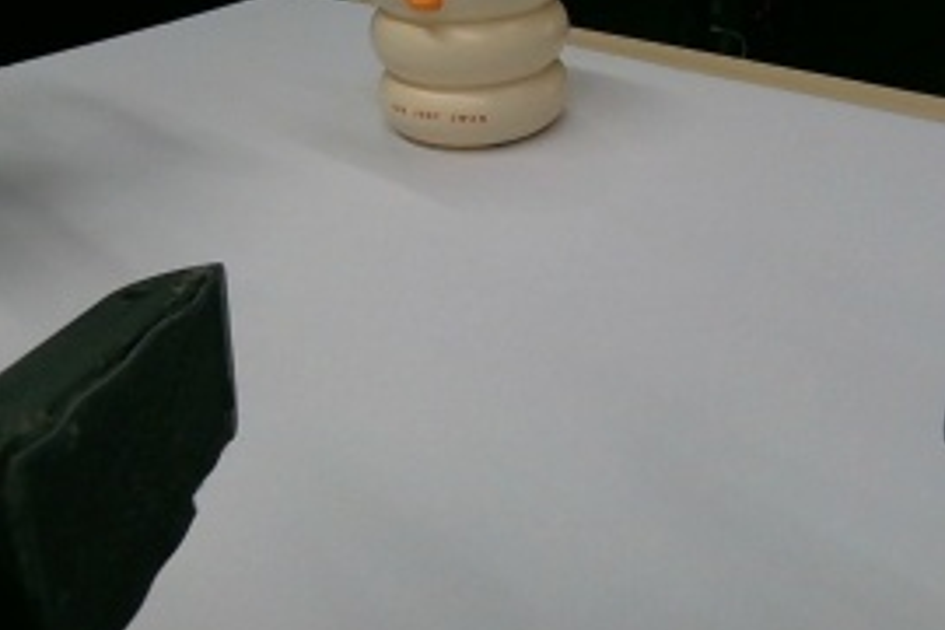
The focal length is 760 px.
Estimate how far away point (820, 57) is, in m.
1.627
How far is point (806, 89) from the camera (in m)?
0.503
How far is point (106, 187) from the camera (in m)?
0.378
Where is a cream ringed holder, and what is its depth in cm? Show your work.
Location: (467, 33)
Edges: (371, 36), (567, 27)
Size in pixels = √((567 − 371)² + (36 − 27)²) = 196 px
Physical size ≈ 9.8 cm
Distance from the camera = focal length × physical size ÷ size in pixels = 760 × 9.8 ÷ 196 = 38.0 cm
